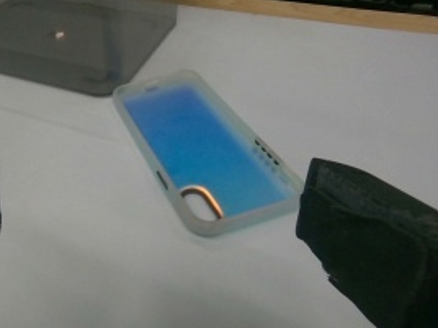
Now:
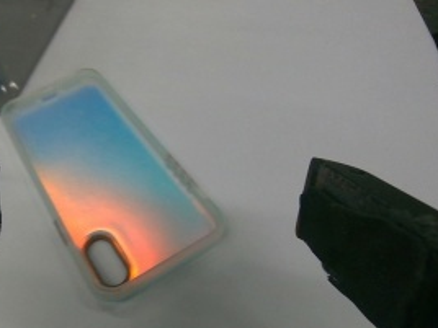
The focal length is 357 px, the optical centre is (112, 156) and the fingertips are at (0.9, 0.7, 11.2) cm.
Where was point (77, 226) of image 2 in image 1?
[174, 179]
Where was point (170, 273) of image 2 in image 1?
[251, 224]
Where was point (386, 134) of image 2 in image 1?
out of view
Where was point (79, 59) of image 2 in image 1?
[180, 64]
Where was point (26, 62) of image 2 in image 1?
[134, 62]
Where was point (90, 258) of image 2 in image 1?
[185, 202]
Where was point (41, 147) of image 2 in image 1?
[145, 122]
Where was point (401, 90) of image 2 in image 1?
out of view
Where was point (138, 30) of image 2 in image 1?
[231, 50]
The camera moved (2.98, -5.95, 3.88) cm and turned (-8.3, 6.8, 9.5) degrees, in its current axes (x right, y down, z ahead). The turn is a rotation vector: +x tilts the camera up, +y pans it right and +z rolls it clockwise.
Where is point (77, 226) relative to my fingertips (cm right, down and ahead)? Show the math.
Match in image 1: (174, 179)
Lens distortion: small
Corrected for the turn = (174, 179) rotated by (8.3, -6.8, -9.5) degrees = (130, 120)
Shift in y = 120 - 226 = -106 px
Pixels from centre = 120 - 156 = -36 px
Depth = (focal length * move down - pixels from centre * move ahead) / shift = (357 * (-5.95) - (-36) * 3.88) / (-106) = (-2124.15 - (-139.68)) / (-106) = -1984.47 / (-106) = 18.7 cm
Right of the camera = (x - centre x) * depth / focal length = (77 - 112) * 18.7 / 357 = -1.8 cm
Down from the camera = (y - centre y) * depth / focal length = (226 - 156) * 18.7 / 357 = 3.7 cm
Offset = (right, down, depth) - fingertips = (-1.8, 3.7, 18.7) - (0.9, 0.7, 11.2) = (-2.7, 3.0, 7.5) cm
Between the fingers? no
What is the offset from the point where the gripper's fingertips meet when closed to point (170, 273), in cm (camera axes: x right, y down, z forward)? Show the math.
Match in image 1: (251, 224)
Lens distortion: small
Corrected for the turn = (251, 224) rotated by (8.3, -6.8, -9.5) degrees = (207, 151)
Shift in y = 151 - 273 = -122 px
Pixels from centre = 151 - 156 = -5 px
Depth = (focal length * move down - pixels from centre * move ahead) / shift = (357 * (-5.95) - (-5) * 3.88) / (-122) = (-2124.15 - (-19.4)) / (-122) = -2104.75 / (-122) = 17.3 cm
Right of the camera = (x - centre x) * depth / focal length = (170 - 112) * 17.3 / 357 = 2.8 cm
Down from the camera = (y - centre y) * depth / focal length = (273 - 156) * 17.3 / 357 = 5.7 cm
Offset = (right, down, depth) - fingertips = (2.8, 5.7, 17.3) - (0.9, 0.7, 11.2) = (1.9, 5.0, 6.1) cm
Between the fingers? no
